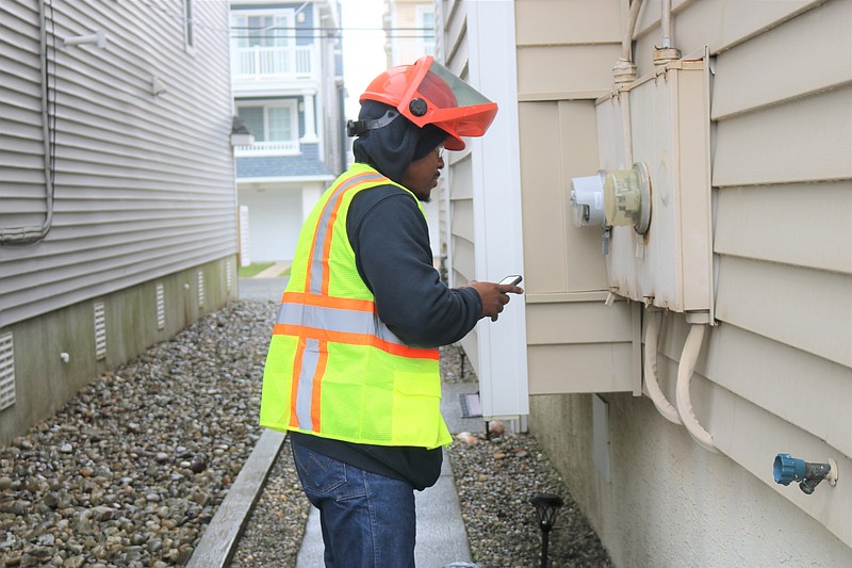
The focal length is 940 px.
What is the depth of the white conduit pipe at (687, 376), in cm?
261.5
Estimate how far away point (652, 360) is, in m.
3.086
